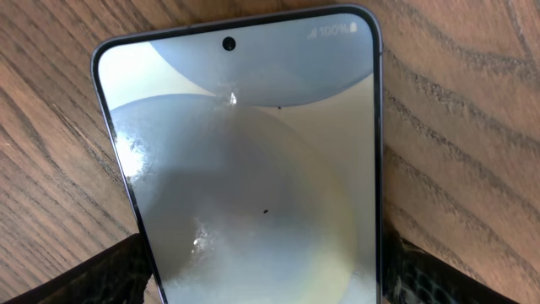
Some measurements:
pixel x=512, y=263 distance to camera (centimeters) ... 10.1
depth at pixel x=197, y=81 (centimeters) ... 7.5
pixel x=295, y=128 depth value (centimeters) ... 7.7
